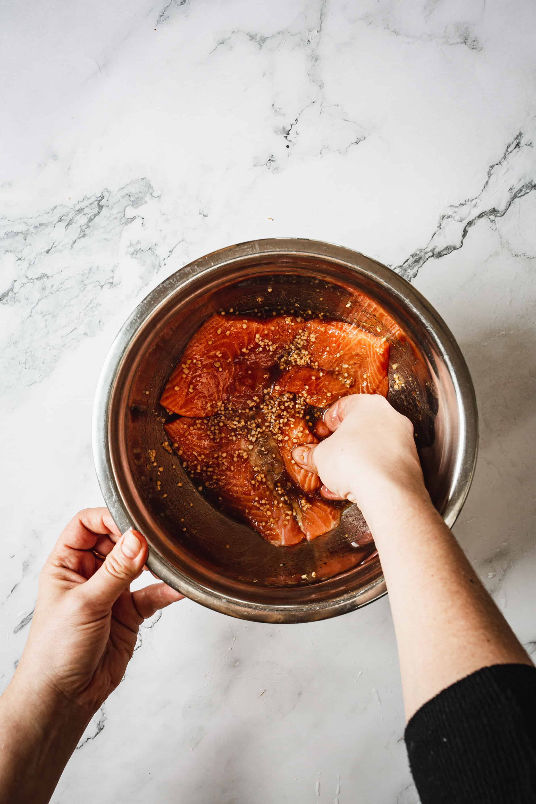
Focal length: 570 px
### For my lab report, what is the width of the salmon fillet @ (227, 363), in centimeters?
About 7.3 cm across.

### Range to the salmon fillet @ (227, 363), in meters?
Roughly 0.450 m.

